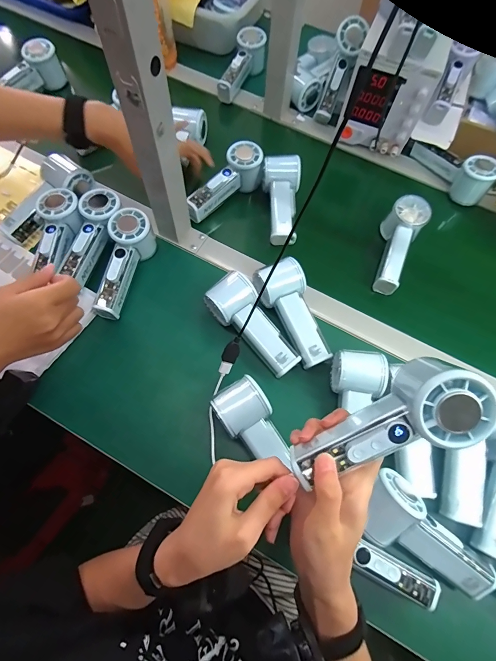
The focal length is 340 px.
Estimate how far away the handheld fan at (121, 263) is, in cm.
47.8
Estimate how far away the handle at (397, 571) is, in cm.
33.9
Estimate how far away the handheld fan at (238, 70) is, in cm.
66.0
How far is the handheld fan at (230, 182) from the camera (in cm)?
54.2
